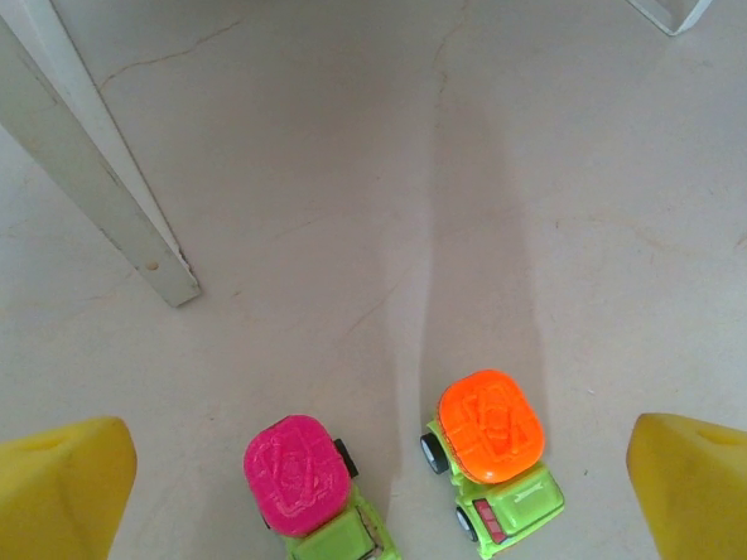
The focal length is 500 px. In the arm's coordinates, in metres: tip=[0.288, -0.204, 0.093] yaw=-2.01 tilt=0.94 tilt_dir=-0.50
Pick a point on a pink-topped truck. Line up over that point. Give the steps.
Pink-topped truck: at (298, 474)
Spot straight below the gripper: (362, 474)
Gap right in the picture ≈ -0.019 m
Gap up in the picture ≈ -0.002 m
Picture right, in the arm's axes = (cos(yaw), sin(yaw)) = (cos(-2.01), sin(-2.01)) = (-0.425, -0.905)
Picture up, in the arm's axes = (-sin(yaw), cos(yaw)) = (0.905, -0.425)
Move = gap right × picture right + gap up × picture up = -0.019 × (-0.425, -0.905) + (-0.002) × (0.905, -0.425) = (0.006, 0.018) m
Goal = tip + move = (0.288, -0.204) + (0.006, 0.018) = (0.294, -0.186) m
Distance to move = √(0.006² + 0.018²) = 0.019 m
Lined up before the move (within 0.02 m)? 0.019 < 0.02, so yes
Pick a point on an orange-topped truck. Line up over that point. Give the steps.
Orange-topped truck: at (491, 429)
Spot straight below the gripper: (362, 474)
Gap right in the picture ≈ 0.034 m
Gap up in the picture ≈ 0.008 m
Picture right, in the arm's axes = (cos(yaw), sin(yaw)) = (cos(-2.01), sin(-2.01)) = (-0.425, -0.905)
Picture up, in the arm's axes = (-sin(yaw), cos(yaw)) = (0.905, -0.425)
Move = gap right × picture right + gap up × picture up = 0.034 × (-0.425, -0.905) + 0.008 × (0.905, -0.425) = (-0.007, -0.034) m
Goal = tip + move = (0.288, -0.204) + (-0.007, -0.034) = (0.281, -0.238) m
Distance to move = √((-0.007)² + (-0.034)²) = 0.035 m
Lined up before the move (within 0.02 m)? 0.035 ≥ 0.02, so no
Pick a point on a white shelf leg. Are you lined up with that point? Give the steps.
White shelf leg: at (81, 169)
Spot straight below the gripper: (362, 474)
Gap right in the picture ≈ -0.068 m
Gap up in the picture ≈ 0.057 m
Picture right, in the arm's axes = (cos(yaw), sin(yaw)) = (cos(-2.01), sin(-2.01)) = (-0.425, -0.905)
Picture up, in the arm's axes = (-sin(yaw), cos(yaw)) = (0.905, -0.425)
Move = gap right × picture right + gap up × picture up = -0.068 × (-0.425, -0.905) + 0.057 × (0.905, -0.425) = (0.080, 0.037) m
Goal = tip + move = (0.288, -0.204) + (0.080, 0.037) = (0.368, -0.167) m
Distance to move = √(0.080² + 0.037²) = 0.088 m
Lined up (within 0.02 m)? 0.088 ≥ 0.02, so no
